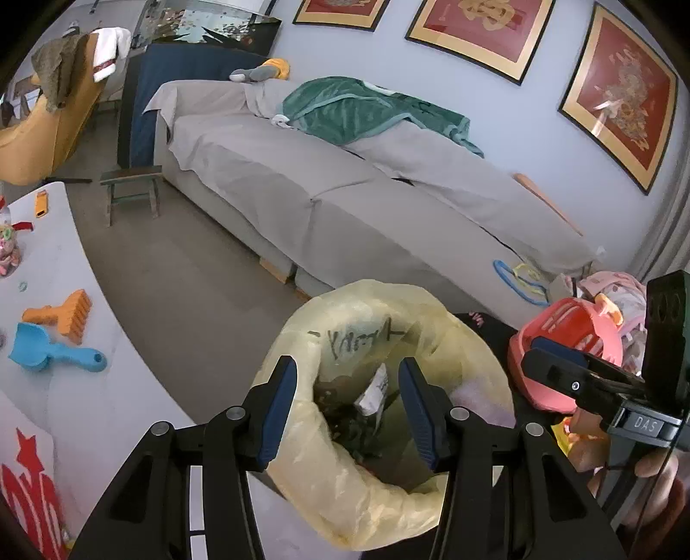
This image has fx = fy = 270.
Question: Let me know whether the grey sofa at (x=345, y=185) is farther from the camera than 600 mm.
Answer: Yes.

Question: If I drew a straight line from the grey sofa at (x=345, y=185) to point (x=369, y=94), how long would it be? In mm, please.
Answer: 736 mm.

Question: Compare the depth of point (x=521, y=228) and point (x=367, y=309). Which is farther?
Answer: Point (x=521, y=228).

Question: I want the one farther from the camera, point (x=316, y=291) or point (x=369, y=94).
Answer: Point (x=369, y=94).

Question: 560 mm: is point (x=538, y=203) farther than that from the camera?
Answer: Yes.

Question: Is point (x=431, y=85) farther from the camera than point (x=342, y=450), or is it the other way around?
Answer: Point (x=431, y=85).

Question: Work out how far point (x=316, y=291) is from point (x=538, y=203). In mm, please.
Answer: 1054 mm.

